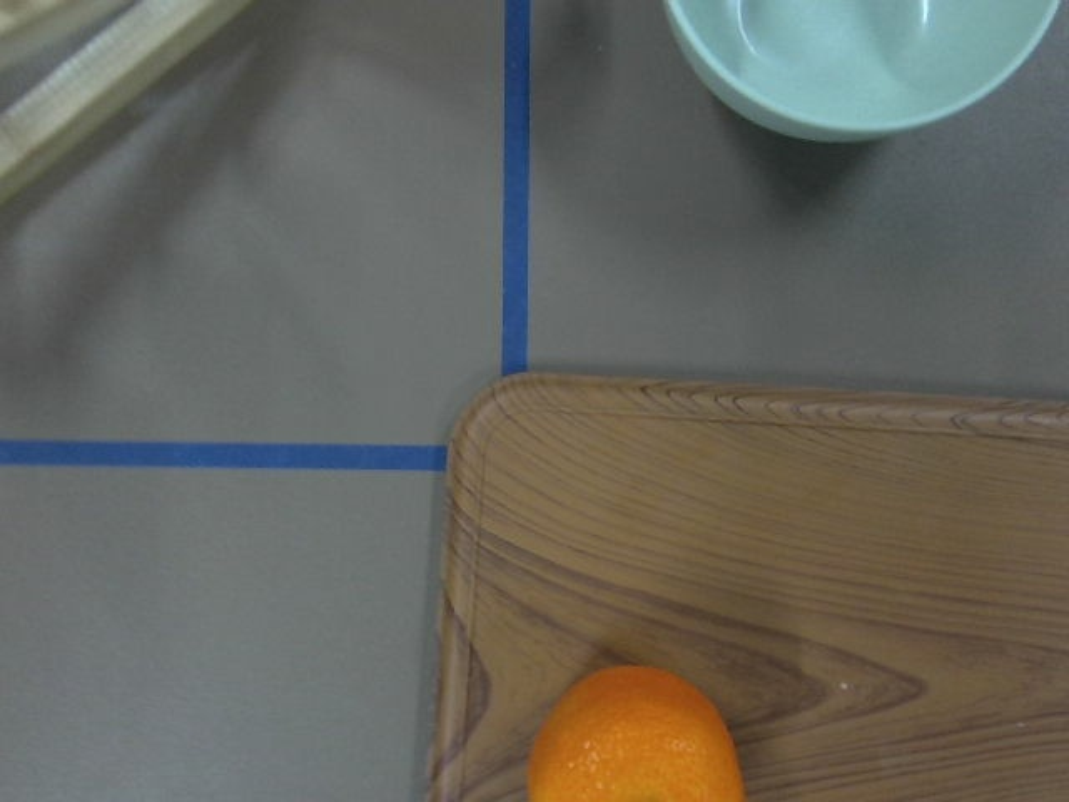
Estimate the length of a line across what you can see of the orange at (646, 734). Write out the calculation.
True size ~ 6.2 cm
Endpoints: (538, 734), (729, 734)
Size in the image = 729 - 538 = 191 px
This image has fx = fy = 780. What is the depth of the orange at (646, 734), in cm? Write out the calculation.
Depth = focal length * true size / size in the image = 780 * 6.2 / 191 = 25.3 cm
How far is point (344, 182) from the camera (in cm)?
30.8
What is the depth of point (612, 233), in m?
0.305
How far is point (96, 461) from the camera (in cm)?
30.8
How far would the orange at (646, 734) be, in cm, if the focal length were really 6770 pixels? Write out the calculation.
Depth = focal length * true size / size in the image = 6770 * 6.2 / 191 = 219.8 cm
